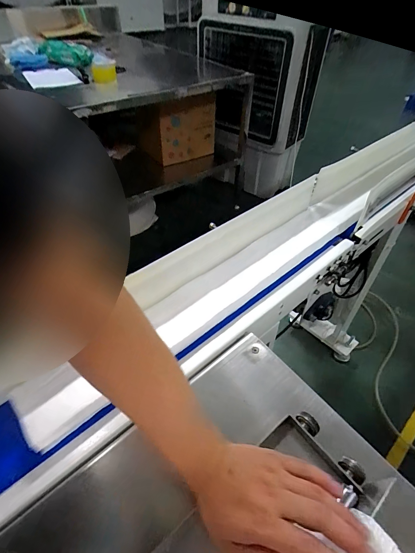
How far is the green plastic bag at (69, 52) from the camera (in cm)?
145.7
